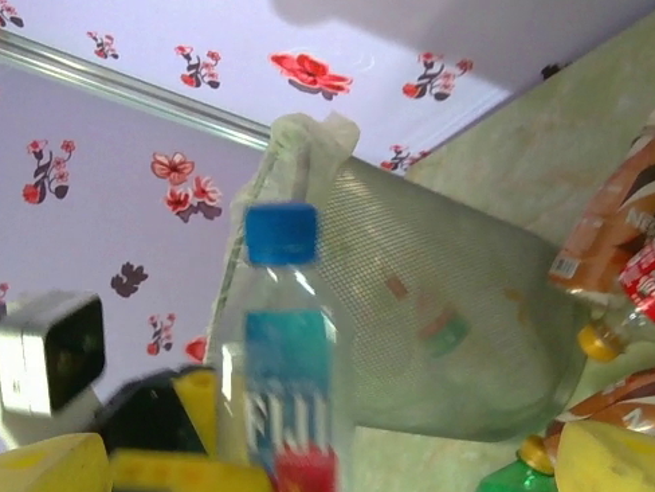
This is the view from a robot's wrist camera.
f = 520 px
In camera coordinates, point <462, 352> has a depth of 41.4 centimetres.
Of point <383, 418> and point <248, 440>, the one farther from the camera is point <383, 418>.
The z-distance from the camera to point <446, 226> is 43.5 centimetres.
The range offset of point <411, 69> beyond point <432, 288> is 27.1 centimetres.
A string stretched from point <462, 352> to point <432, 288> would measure 5.7 centimetres.
